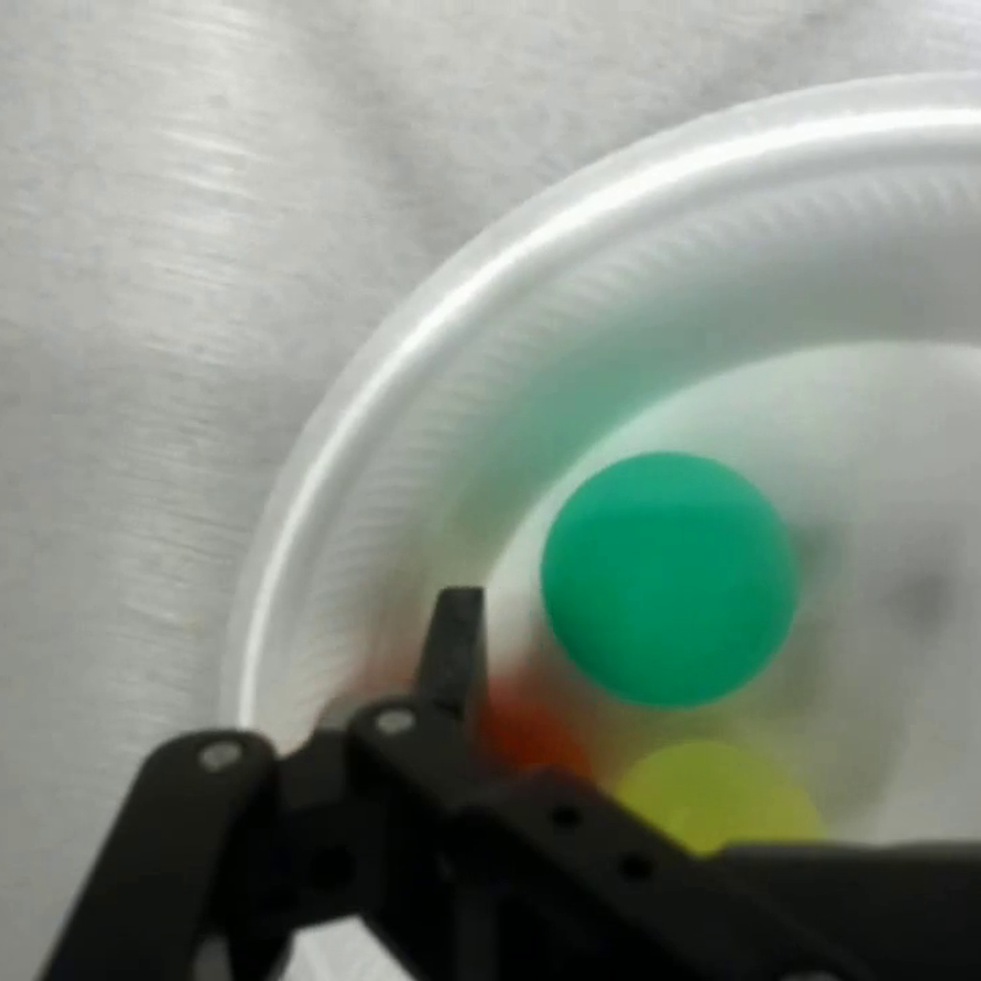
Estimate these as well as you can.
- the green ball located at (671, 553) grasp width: 4.3 cm.
